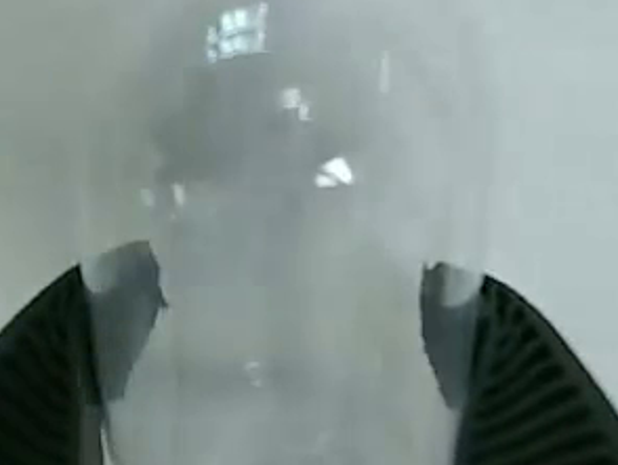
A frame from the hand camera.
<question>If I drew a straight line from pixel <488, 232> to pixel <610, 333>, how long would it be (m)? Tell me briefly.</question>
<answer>From pixel <488, 232> to pixel <610, 333> it is 0.029 m.</answer>
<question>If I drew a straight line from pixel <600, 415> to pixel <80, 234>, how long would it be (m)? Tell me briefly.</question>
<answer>From pixel <600, 415> to pixel <80, 234> it is 0.088 m.</answer>
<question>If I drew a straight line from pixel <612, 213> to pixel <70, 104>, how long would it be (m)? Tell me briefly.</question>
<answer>From pixel <612, 213> to pixel <70, 104> it is 0.086 m.</answer>
